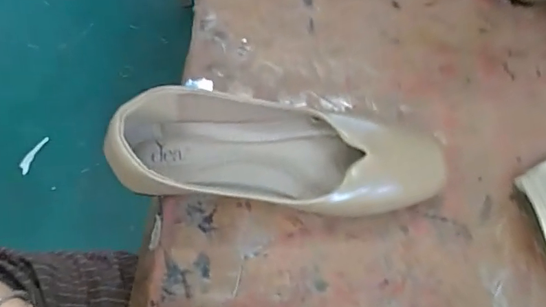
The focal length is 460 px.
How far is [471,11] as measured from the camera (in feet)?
1.41

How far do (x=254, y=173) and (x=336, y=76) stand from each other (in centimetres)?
11.8

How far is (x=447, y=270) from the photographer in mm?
334

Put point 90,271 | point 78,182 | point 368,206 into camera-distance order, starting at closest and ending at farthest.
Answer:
point 368,206, point 90,271, point 78,182

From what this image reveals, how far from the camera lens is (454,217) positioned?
0.35 m

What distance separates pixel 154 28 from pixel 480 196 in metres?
1.12

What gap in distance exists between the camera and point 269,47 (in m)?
0.42

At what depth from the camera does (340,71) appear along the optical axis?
0.41 m

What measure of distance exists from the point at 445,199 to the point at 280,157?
13.1cm

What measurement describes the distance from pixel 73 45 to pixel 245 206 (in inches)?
44.27

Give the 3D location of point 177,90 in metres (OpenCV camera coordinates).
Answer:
(-0.071, -0.047, 0.342)

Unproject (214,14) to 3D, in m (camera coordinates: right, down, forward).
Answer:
(-0.055, -0.131, 0.430)

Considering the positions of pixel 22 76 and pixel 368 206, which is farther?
pixel 22 76

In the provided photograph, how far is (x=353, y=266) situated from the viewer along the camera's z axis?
33.8cm

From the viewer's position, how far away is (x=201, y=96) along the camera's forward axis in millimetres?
349

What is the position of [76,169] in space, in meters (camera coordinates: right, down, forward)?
(-0.501, 0.041, 1.168)

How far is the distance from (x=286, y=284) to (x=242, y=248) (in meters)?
0.04

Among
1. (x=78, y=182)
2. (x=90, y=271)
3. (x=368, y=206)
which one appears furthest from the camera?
(x=78, y=182)

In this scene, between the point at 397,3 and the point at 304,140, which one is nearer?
the point at 304,140

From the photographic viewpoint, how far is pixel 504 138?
0.38 meters

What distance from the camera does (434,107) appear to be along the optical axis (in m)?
0.39

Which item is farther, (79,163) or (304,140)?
(79,163)

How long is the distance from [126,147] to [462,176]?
257 millimetres
